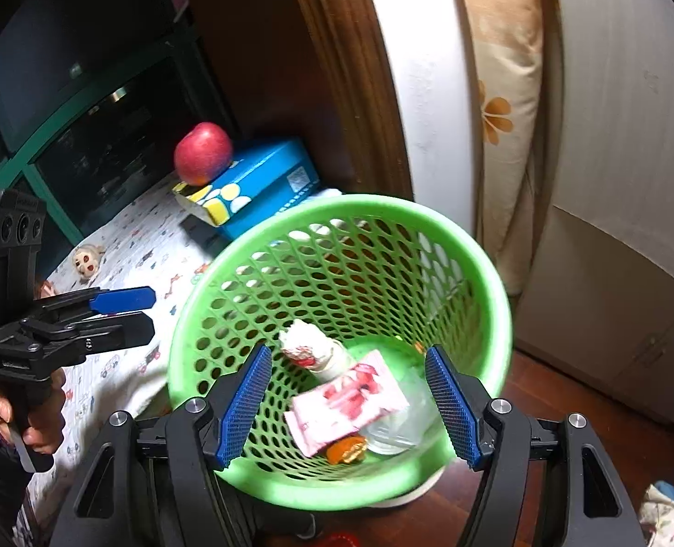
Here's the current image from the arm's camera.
**Question:** Point to the orange candy wrapper. Return JSON.
**Answer:** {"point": [346, 450]}

**Question:** Locate the blue tissue box with one point. Return JSON.
**Answer:** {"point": [258, 180]}

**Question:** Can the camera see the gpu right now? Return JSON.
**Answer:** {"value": false}

**Question:** Point to a red apple, then give the depth in centimetres. Return JSON.
**Answer:** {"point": [203, 151], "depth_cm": 32.1}

